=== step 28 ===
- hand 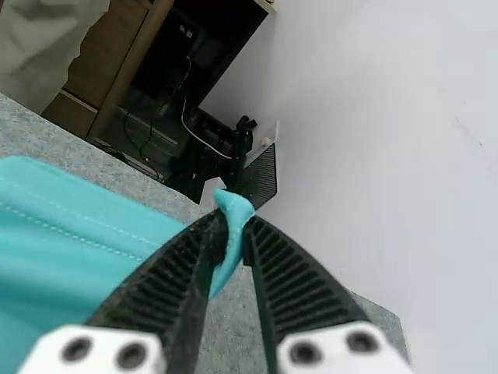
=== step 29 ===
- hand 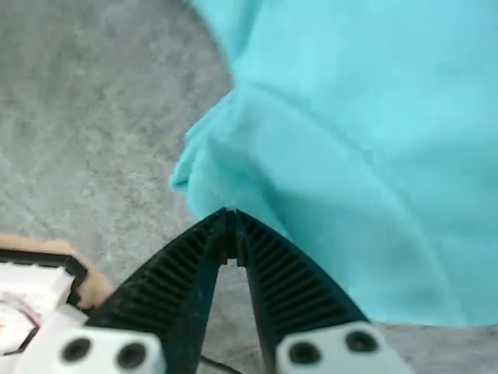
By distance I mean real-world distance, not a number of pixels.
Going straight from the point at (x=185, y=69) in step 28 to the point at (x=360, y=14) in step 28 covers 0.9m.
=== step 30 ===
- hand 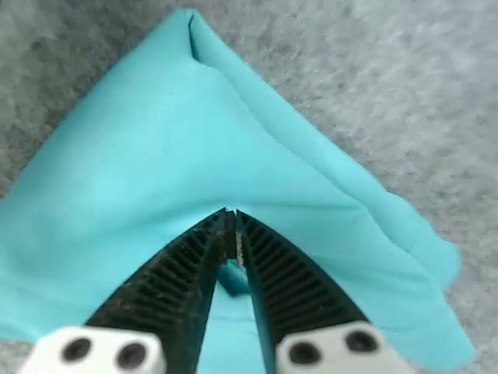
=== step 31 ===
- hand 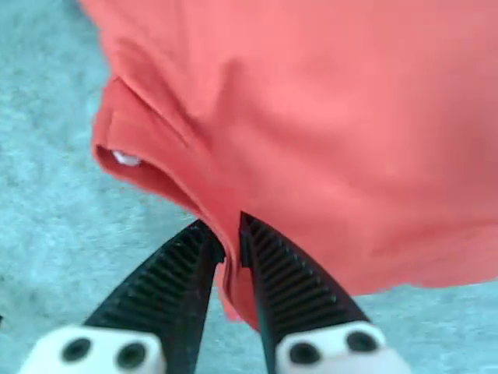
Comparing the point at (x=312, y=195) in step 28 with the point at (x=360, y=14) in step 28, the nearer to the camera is the point at (x=312, y=195) in step 28.
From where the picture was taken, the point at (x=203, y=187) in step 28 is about 1.5m away.
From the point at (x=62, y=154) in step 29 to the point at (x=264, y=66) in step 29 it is 0.1m.
